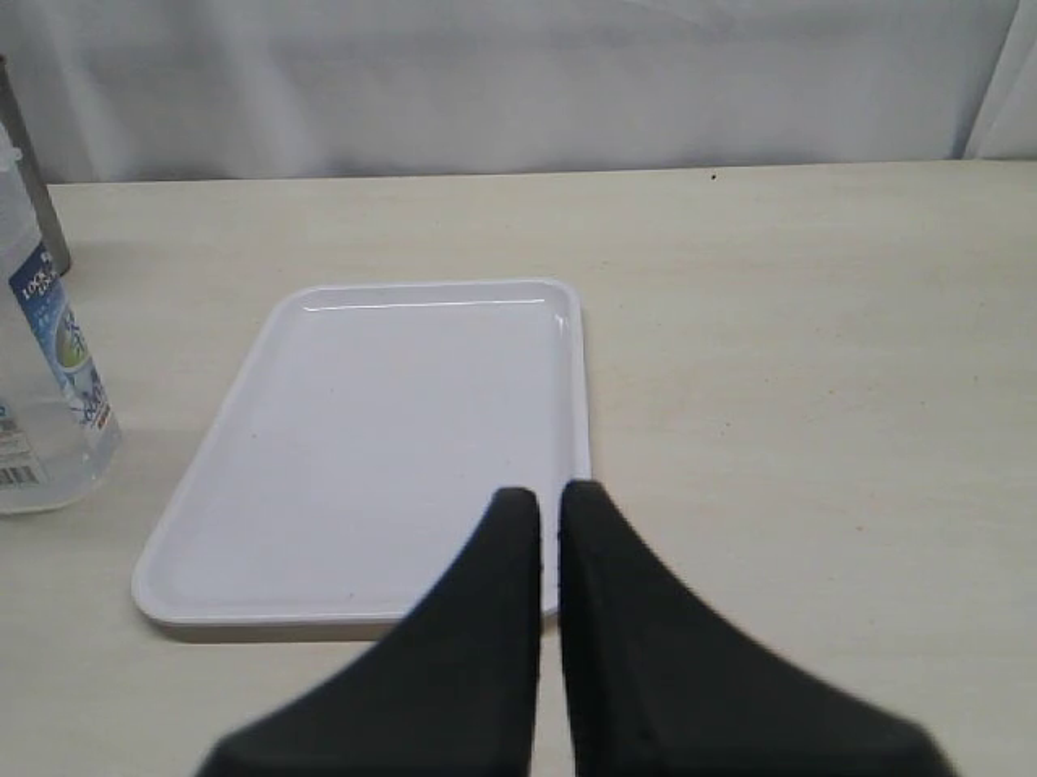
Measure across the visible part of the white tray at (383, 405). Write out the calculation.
Physical size ≈ 19.3 cm
Edge pixels: (195, 460), (587, 447)
Size in the image = √((587 − 195)² + (460 − 447)²) = 392 px
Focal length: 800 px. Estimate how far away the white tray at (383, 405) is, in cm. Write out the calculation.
Depth = focal length × physical size ÷ size in the image = 800 × 19.3 ÷ 392 = 39.4 cm
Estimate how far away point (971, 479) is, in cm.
37.6
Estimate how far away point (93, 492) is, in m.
0.389
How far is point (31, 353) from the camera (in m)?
0.346
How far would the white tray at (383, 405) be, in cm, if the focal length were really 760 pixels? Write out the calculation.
Depth = focal length × physical size ÷ size in the image = 760 × 19.3 ÷ 392 = 37.4 cm
